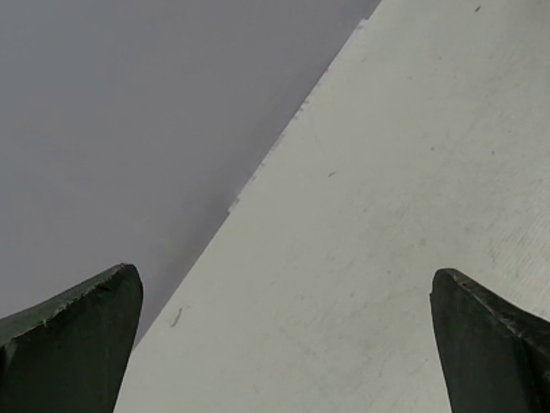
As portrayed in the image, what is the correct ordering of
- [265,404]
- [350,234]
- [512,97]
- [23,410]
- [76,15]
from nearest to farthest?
[23,410] → [512,97] → [265,404] → [350,234] → [76,15]

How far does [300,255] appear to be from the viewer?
0.497 metres

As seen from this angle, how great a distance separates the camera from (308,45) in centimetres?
72.4

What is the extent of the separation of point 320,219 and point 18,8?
15.82 inches

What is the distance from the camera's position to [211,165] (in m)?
0.716

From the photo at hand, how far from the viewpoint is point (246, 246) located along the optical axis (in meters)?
0.602

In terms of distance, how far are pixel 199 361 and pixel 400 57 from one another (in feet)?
1.246

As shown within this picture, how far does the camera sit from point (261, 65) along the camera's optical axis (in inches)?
27.82

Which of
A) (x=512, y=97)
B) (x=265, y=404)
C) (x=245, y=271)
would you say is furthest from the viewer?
(x=245, y=271)

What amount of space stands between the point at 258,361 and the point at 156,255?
0.997 feet

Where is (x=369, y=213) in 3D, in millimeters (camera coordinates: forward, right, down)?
(446, 80, 6)

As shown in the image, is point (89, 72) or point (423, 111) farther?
point (89, 72)

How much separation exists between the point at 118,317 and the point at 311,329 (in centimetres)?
30.3

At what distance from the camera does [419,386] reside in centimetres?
30.8

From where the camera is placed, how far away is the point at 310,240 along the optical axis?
0.497m

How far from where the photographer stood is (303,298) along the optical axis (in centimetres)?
45.6

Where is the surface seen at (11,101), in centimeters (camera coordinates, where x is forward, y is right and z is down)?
(60.8, -29.4, -11.7)

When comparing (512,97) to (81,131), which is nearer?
(512,97)

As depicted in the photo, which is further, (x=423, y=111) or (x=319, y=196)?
(x=319, y=196)

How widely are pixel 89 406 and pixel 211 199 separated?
613 millimetres

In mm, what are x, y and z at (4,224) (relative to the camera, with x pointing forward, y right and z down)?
(636, -317, 22)

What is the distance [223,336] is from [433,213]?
255mm

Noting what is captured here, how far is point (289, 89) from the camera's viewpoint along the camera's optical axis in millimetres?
730
